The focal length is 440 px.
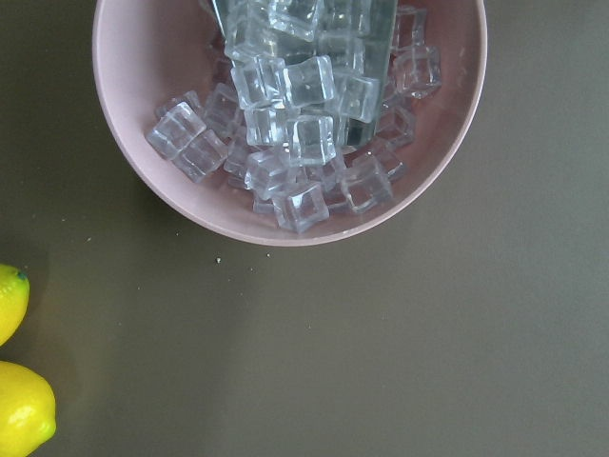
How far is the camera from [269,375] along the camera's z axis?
332mm

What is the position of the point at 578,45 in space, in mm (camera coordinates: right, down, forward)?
(192, -128, 309)

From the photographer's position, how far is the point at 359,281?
12.81 inches

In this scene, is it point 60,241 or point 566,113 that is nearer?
point 566,113

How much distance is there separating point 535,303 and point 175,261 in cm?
26.7

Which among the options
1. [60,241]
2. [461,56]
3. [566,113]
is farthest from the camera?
[60,241]

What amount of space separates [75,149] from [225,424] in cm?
23.7

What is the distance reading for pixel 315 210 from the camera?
248mm

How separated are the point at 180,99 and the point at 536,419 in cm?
33.6

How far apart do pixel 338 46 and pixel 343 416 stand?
258 millimetres

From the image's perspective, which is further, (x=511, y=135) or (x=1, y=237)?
(x=1, y=237)

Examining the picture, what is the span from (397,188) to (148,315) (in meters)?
0.211

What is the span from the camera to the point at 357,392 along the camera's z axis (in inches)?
12.99

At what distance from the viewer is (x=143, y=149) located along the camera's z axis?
0.796ft

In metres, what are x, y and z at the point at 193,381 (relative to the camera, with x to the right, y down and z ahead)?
(-0.085, 0.117, 0.335)

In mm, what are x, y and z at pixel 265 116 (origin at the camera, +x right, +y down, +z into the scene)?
(-22, -59, 236)

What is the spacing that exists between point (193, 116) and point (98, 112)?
11.4cm

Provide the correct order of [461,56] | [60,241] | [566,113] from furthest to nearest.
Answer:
[60,241]
[566,113]
[461,56]

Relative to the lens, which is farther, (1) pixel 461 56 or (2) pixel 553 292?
(2) pixel 553 292

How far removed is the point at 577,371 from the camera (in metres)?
0.322

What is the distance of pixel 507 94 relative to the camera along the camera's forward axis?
1.027 ft

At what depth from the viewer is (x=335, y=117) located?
235 millimetres

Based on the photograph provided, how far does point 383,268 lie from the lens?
1.064 feet
